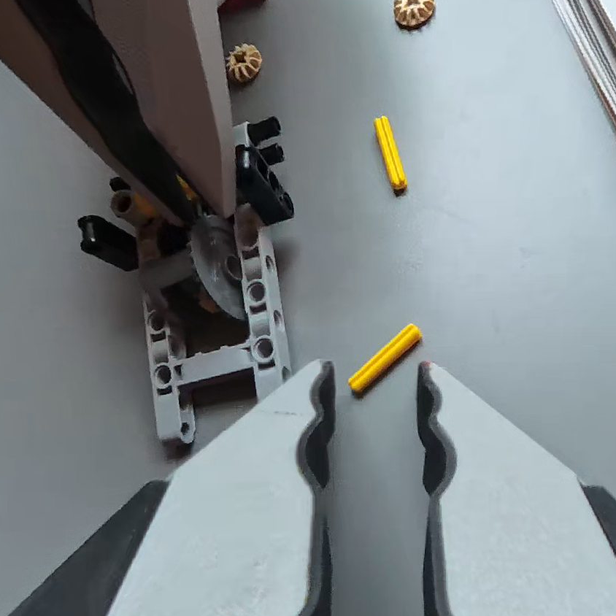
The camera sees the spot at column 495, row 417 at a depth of 4.2 inches.
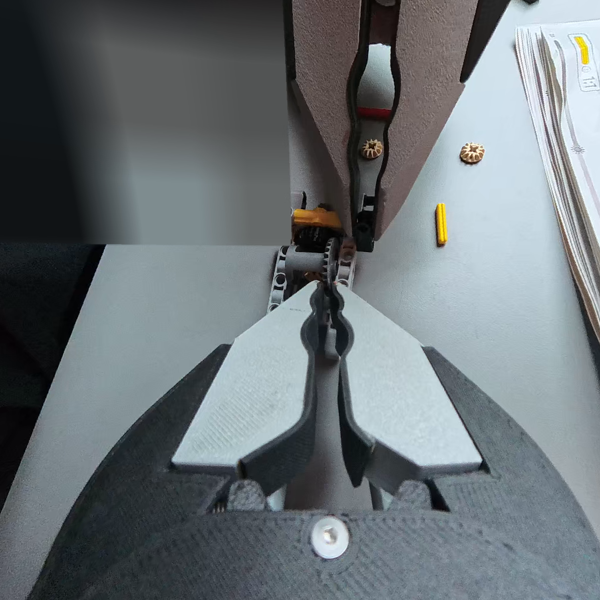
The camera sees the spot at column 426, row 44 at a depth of 4.3 inches.
